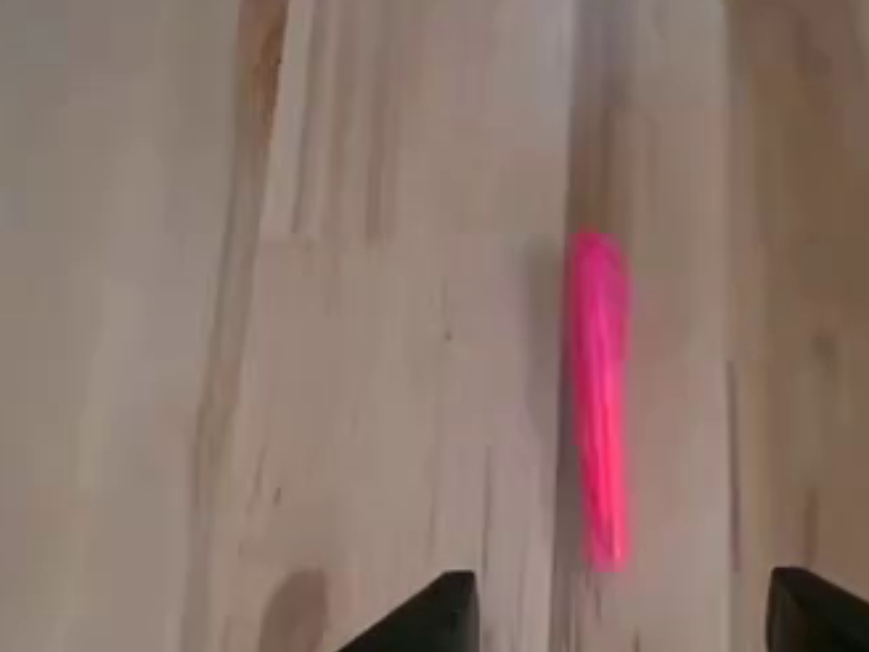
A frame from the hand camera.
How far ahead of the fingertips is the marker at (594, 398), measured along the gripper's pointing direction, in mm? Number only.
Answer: 112
